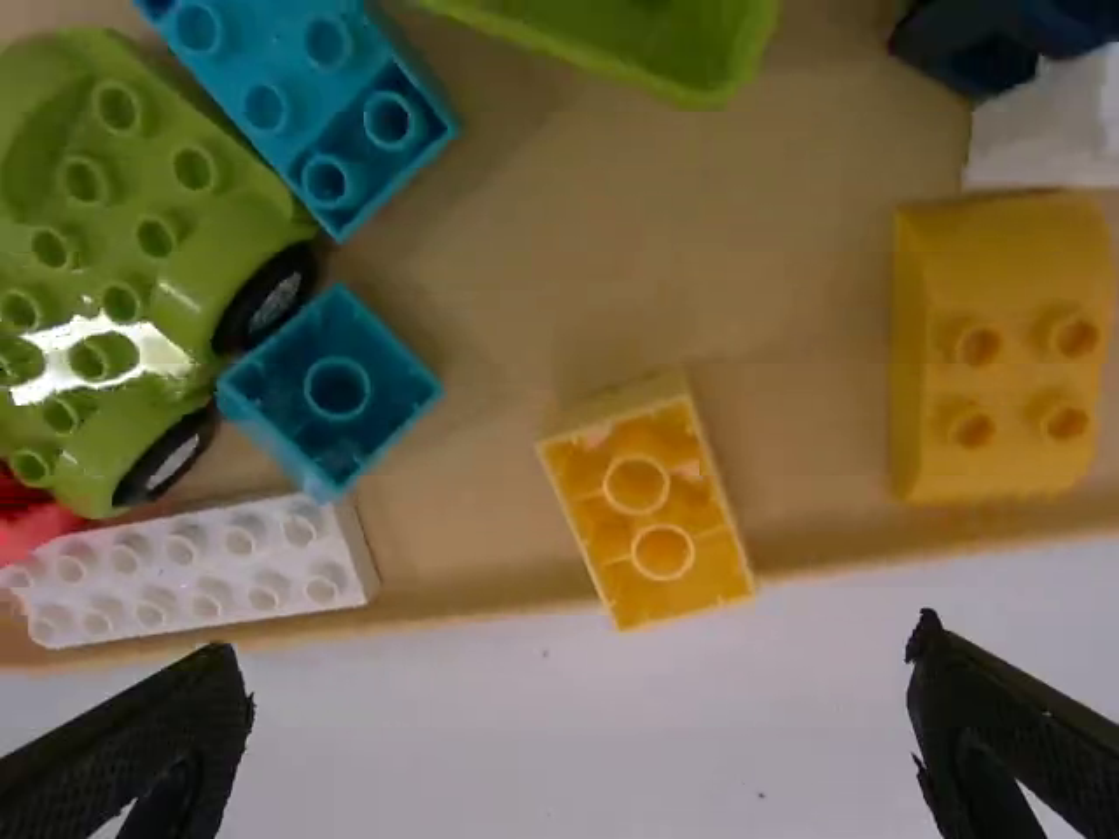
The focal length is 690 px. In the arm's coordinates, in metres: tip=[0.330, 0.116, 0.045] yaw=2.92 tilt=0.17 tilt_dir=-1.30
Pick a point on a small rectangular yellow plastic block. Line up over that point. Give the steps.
Small rectangular yellow plastic block: pixel (647, 511)
Where the gripper would land: (597, 519)
Gap right in the image: about 0.011 m
Gap up in the image: about 0.002 m
Image right, in the arm's axes = (cos(yaw), sin(yaw)) = (cos(2.92), sin(2.92)) = (-0.976, 0.220)
Image up, in the arm's axes = (-sin(yaw), cos(yaw)) = (-0.220, -0.976)
Move = gap right * image right + gap up * image up = 0.011 * (-0.976, 0.220) + 0.002 * (-0.220, -0.976) = (-0.011, 0.000) m
Goal = tip + move = (0.330, 0.116) + (-0.011, 0.000) = (0.319, 0.116) m
Distance to move = sqrt((-0.011)^2 + 0.000^2) = 0.011 m
Lined up before moving (within 0.02 m)? 0.011 < 0.02, so yes
